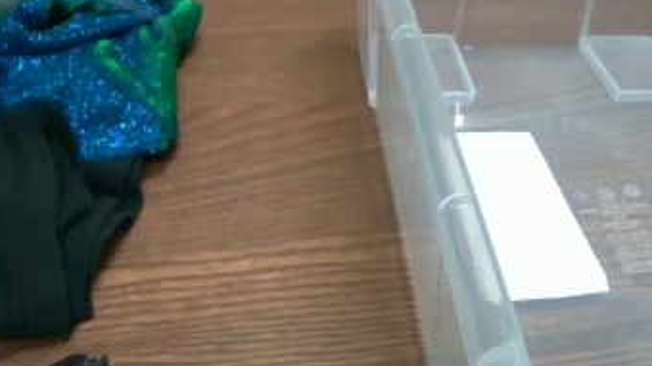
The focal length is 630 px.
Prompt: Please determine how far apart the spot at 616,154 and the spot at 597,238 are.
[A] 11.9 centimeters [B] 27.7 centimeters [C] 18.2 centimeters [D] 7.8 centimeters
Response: D

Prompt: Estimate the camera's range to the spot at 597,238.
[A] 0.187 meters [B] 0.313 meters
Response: B

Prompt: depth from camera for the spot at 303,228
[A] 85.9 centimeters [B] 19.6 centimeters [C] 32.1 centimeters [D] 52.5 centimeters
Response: C

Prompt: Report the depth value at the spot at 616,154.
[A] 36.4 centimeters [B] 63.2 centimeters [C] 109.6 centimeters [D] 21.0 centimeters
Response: A

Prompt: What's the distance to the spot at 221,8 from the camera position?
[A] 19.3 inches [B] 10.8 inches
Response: A

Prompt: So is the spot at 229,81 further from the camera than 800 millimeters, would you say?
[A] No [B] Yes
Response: A

